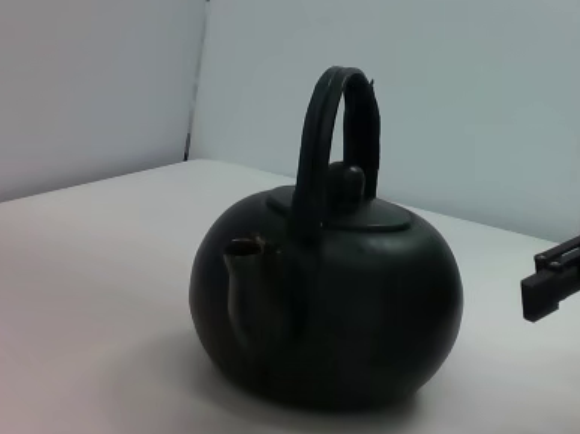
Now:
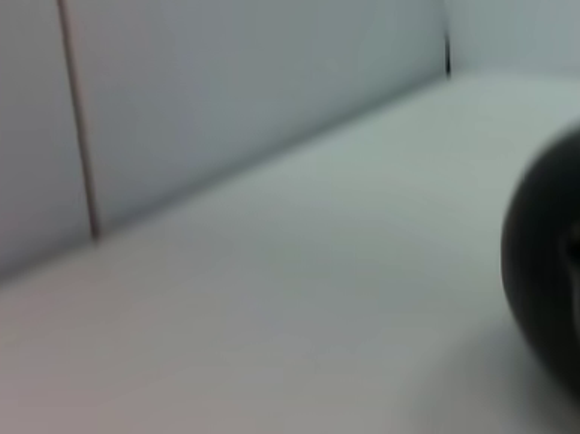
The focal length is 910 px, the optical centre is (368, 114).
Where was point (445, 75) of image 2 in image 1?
[183, 159]
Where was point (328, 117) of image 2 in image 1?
[74, 174]
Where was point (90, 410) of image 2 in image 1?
out of view
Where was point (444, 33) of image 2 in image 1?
[190, 122]
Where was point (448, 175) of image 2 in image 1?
[169, 234]
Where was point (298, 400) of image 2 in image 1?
[16, 367]
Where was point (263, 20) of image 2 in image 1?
[32, 80]
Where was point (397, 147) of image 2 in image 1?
[131, 207]
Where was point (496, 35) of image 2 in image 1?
[234, 131]
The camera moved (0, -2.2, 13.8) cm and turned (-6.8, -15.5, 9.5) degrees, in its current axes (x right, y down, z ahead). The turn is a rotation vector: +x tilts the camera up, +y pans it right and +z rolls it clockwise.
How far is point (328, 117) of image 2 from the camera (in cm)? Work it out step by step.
In image 1: (74, 174)
Lens distortion: small
Without the rotation = (74, 174) rotated by (6.8, 15.5, -9.5) degrees = (334, 91)
Disparity in y = 91 - 117 = -26 px
Pixels from centre = 91 - 114 = -23 px
Depth = (focal length * move down - pixels from centre * move ahead) / disparity = (910 * (-2.2) - (-23) * 13.8) / (-26) = (-2002 - (-317.4)) / (-26) = -1684.6 / (-26) = 64.8 cm
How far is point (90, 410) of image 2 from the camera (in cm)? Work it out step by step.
In image 1: out of view, so can't triangulate
Estimated depth ~ 33.2 cm
